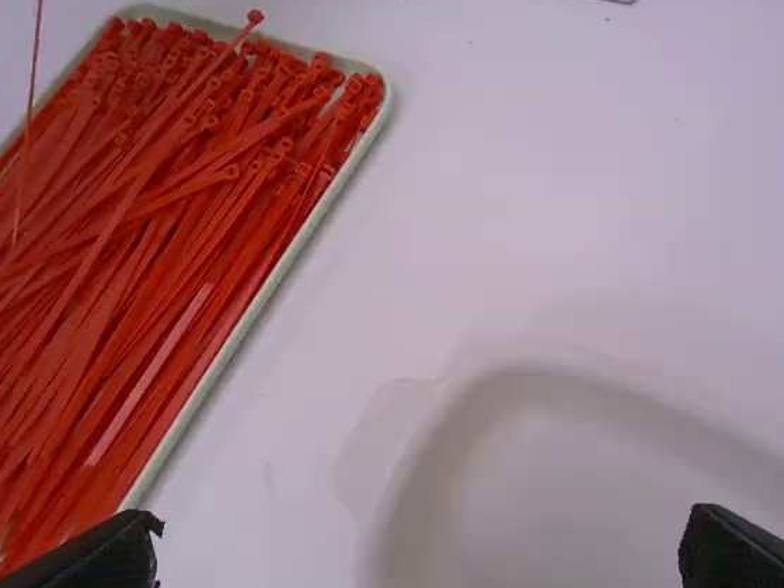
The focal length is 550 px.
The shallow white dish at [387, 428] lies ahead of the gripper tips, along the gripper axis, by 122 mm.
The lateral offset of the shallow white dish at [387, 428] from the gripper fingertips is 14 mm to the left.
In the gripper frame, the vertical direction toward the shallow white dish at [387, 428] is down.
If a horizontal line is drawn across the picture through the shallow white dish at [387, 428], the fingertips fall below it.
